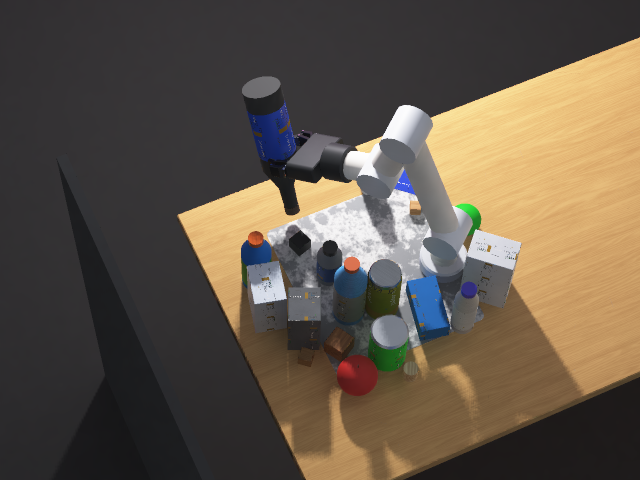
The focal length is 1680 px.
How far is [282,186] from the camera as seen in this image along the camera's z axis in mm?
3336

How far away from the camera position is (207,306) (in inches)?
158.33

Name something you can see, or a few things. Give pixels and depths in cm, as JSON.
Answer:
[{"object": "bottle", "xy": [465, 308], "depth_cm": 321.4}, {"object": "box", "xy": [267, 296], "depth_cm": 319.9}]

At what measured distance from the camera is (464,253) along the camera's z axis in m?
3.356

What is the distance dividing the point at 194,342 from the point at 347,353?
785 mm

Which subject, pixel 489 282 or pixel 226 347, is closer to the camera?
pixel 489 282

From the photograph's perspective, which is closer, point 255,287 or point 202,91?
point 255,287

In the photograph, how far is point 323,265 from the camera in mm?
3285

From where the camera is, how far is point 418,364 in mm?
3276

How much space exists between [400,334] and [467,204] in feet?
1.159

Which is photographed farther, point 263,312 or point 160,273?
point 160,273

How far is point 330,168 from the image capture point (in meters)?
3.207

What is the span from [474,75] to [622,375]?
1305 mm

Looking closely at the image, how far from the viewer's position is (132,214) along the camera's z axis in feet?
13.584

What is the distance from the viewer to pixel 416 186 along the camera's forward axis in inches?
123.14

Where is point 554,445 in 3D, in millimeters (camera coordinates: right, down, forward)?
(541, 474, 3866)

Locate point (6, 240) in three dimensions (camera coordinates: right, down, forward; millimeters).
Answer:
(-767, 1, 4098)

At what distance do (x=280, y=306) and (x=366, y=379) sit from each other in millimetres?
217
